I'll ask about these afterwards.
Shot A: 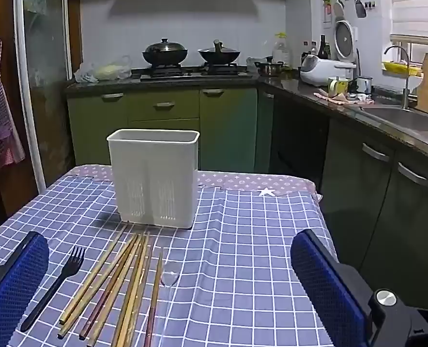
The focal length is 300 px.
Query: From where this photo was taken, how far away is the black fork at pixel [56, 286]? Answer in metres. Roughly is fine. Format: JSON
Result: {"result_m": 0.4}
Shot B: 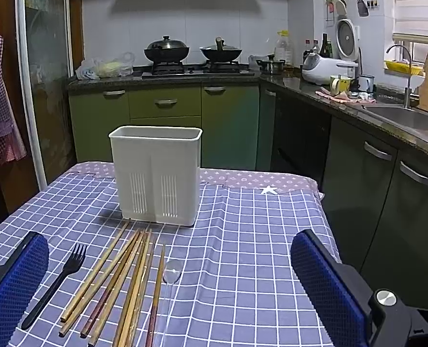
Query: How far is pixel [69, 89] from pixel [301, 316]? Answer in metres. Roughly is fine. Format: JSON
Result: {"result_m": 1.9}
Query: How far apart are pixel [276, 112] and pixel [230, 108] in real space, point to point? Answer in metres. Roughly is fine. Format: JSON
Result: {"result_m": 0.4}
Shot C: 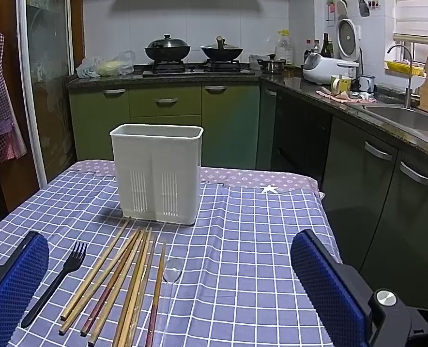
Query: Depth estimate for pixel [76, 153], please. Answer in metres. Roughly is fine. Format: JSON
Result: {"result_m": 1.9}
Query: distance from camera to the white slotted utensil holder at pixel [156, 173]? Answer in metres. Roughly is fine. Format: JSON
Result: {"result_m": 0.5}
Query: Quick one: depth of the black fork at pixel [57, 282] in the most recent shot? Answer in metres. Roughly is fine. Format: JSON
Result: {"result_m": 0.3}
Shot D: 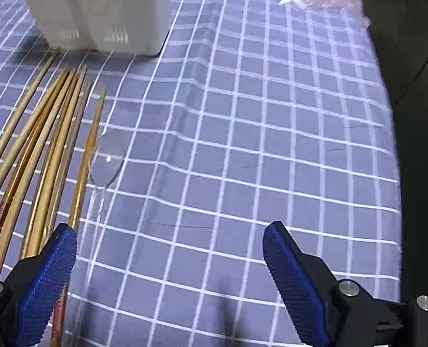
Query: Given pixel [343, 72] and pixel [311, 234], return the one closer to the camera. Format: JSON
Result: {"result": "pixel [311, 234]"}
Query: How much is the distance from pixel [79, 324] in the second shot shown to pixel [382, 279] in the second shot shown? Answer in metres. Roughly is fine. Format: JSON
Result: {"result_m": 0.9}
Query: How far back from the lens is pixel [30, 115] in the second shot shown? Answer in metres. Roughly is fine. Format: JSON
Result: {"result_m": 1.2}
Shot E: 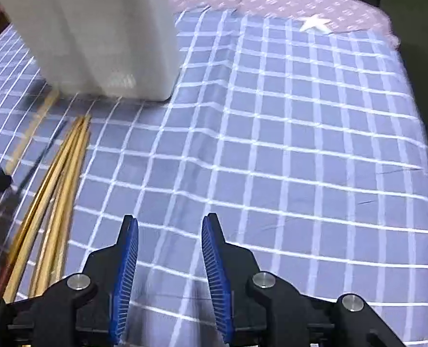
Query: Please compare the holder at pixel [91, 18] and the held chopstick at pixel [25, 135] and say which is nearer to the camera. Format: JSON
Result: {"result": "holder"}
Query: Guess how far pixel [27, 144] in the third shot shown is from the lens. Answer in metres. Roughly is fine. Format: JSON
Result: {"result_m": 1.3}
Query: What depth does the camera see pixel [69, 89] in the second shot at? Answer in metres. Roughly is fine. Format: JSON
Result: {"result_m": 1.7}
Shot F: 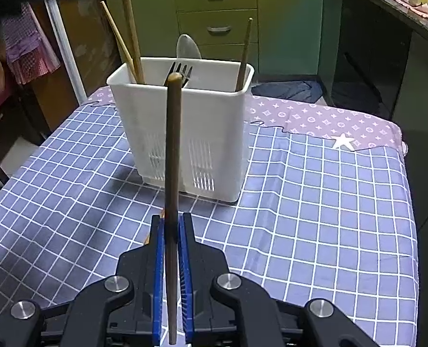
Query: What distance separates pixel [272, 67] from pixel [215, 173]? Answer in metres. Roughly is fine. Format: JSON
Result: {"result_m": 1.7}
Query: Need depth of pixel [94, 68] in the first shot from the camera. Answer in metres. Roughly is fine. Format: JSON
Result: {"result_m": 1.9}
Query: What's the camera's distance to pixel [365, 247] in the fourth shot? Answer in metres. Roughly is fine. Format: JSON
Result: {"result_m": 0.2}
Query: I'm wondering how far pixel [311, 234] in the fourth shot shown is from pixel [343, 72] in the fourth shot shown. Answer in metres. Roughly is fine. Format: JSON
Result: {"result_m": 0.2}
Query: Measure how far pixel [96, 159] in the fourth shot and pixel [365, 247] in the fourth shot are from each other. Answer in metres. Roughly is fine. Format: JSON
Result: {"result_m": 0.2}
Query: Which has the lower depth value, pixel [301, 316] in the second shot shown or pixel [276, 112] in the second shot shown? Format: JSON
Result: {"result": "pixel [301, 316] in the second shot shown"}
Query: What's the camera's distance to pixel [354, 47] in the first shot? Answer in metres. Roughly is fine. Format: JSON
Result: {"result_m": 1.5}
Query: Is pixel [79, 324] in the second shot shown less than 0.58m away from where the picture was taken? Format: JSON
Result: {"result": true}
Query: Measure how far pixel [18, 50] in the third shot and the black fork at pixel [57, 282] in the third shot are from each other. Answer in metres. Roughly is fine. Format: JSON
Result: {"result_m": 1.3}
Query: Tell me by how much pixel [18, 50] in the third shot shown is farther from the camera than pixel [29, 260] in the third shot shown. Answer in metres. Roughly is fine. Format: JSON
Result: {"result_m": 1.0}
